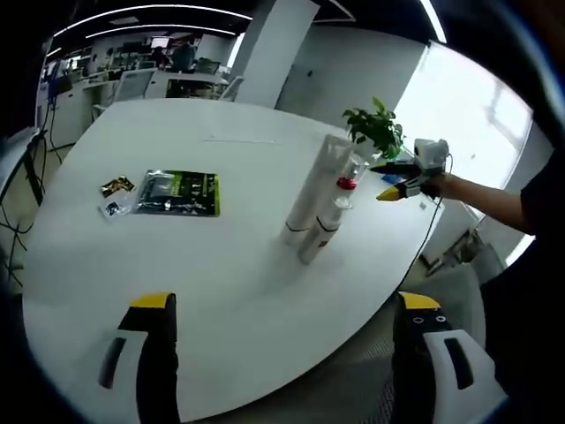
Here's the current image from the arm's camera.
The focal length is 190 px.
Between the surface at (372,189) and the surface at (177,211), which is further from where the shot was taken? Tell me briefly. Farther: the surface at (372,189)
what's the gap in depth from the surface at (300,328) to the surface at (442,249)
In m, please. Tell me briefly. That's about 1.523 m.
Compare the surface at (229,55) with the surface at (192,316): which one is closer to the camera? Tell me briefly. The closer one is the surface at (192,316).
Depth of the surface at (158,132) from the viewer (m)? Tell me briefly. Close to 0.430 m.
